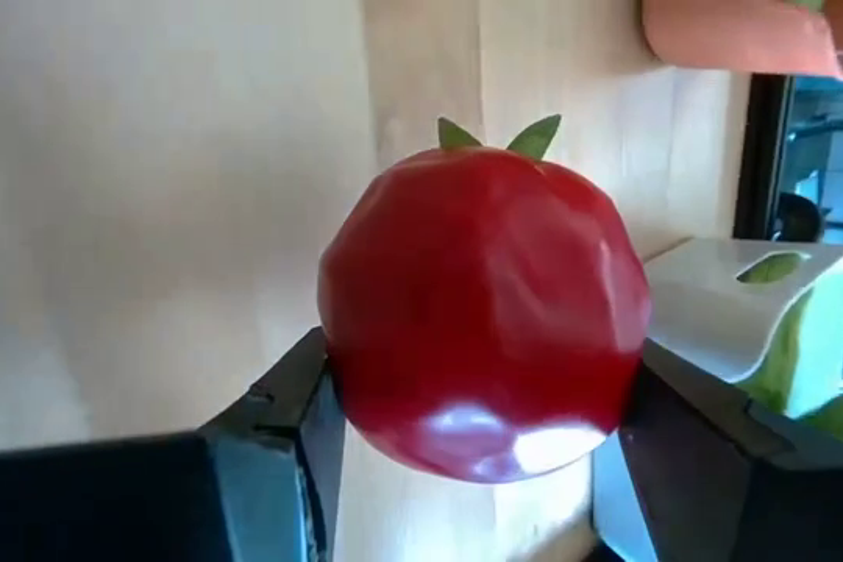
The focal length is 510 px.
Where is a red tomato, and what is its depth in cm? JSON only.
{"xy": [483, 314], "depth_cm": 7.4}
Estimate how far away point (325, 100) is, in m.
0.151
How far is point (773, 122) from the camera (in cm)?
32.0
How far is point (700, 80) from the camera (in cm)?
29.0
